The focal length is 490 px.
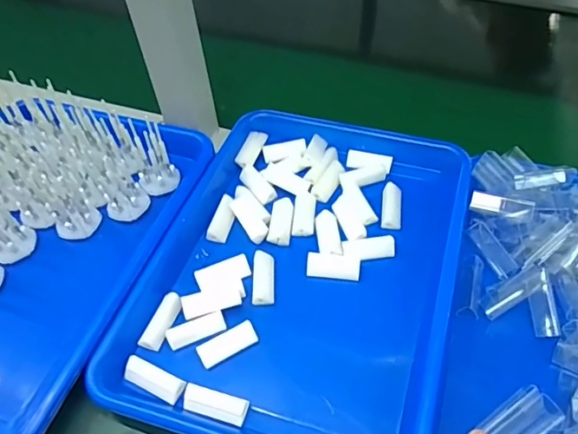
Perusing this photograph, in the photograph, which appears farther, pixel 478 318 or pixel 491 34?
pixel 491 34

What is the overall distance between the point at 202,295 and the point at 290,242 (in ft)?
0.308

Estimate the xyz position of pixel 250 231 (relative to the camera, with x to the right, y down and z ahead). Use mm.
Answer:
(-35, 13, 451)

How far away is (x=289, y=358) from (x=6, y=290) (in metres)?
0.253

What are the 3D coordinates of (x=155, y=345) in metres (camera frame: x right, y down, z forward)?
(-0.105, 0.100, 0.393)

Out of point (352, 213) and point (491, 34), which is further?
point (491, 34)

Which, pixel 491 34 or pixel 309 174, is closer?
pixel 309 174

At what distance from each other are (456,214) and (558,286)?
0.334ft

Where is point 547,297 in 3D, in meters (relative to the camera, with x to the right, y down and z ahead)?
(0.210, 0.065, 0.389)

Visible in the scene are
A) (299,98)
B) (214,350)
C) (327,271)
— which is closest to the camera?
(214,350)

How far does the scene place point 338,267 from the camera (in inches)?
16.84

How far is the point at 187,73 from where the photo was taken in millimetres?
486

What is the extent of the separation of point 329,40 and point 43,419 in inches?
46.64

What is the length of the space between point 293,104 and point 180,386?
19.25 inches

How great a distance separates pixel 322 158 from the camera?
50.6 centimetres

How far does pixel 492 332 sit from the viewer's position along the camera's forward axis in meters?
0.397

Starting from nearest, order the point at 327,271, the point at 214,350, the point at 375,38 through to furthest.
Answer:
the point at 214,350, the point at 327,271, the point at 375,38

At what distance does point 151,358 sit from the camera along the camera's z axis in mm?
393

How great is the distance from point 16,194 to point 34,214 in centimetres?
3.4

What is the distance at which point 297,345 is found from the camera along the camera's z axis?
1.281 feet

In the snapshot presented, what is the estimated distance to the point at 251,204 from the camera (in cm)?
47.2

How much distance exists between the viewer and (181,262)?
17.44 inches

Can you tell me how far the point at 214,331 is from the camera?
0.397m
